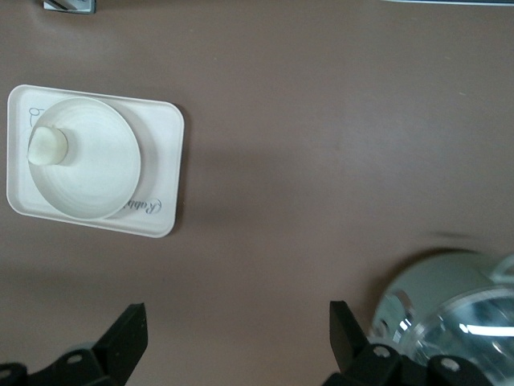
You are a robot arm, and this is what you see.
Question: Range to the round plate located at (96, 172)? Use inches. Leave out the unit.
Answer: 20.5

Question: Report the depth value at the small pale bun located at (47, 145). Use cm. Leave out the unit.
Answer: 48.7

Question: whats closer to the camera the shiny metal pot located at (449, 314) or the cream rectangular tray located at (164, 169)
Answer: shiny metal pot

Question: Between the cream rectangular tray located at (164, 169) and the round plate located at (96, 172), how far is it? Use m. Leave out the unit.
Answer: 0.120

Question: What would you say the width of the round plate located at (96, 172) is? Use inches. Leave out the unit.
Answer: 7.7

